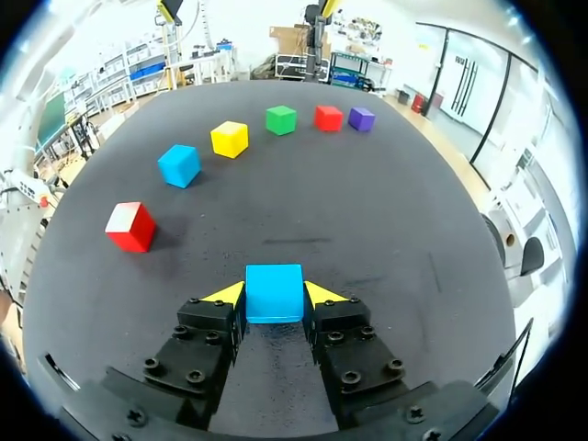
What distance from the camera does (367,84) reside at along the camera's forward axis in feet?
10.57

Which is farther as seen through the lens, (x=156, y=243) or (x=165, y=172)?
(x=165, y=172)

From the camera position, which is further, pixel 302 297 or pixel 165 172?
pixel 165 172

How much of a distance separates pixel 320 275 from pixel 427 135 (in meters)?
3.36

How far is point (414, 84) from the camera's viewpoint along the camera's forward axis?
9.764ft

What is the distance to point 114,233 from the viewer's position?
0.11m

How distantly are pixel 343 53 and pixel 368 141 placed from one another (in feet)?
13.14

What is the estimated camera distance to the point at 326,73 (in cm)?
289.4

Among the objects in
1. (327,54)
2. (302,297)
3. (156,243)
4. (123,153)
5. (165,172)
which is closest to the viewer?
(302,297)

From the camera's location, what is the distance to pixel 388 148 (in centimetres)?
25.2

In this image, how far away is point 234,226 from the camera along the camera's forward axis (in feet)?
0.50

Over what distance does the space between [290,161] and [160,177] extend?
15.0cm

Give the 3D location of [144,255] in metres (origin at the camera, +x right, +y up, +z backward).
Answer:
(-0.112, -0.035, -0.129)

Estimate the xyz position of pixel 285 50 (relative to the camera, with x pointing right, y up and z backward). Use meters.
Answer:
(0.084, 3.068, -2.712)

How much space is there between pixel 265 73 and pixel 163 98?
375.2 cm

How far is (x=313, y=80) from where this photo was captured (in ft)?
6.57

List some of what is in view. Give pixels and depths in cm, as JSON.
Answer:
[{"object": "cube", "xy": [274, 292], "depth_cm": 9.5}]

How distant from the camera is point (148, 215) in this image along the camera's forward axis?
0.14 metres
